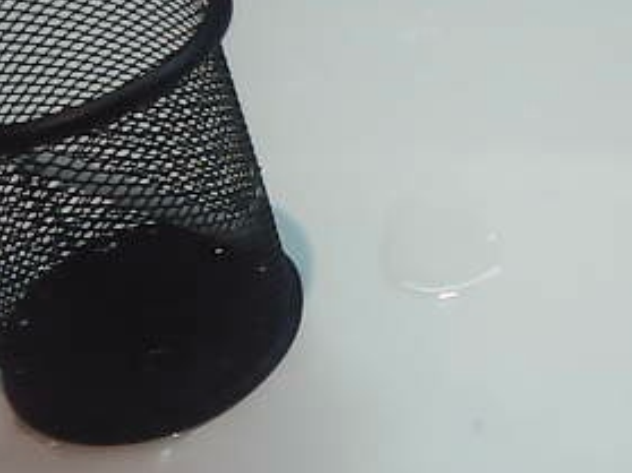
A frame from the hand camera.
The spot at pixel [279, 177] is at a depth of 13.8 inches.
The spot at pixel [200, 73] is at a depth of 9.2 inches.
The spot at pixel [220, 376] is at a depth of 11.0 inches.
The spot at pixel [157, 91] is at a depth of 9.0 inches.
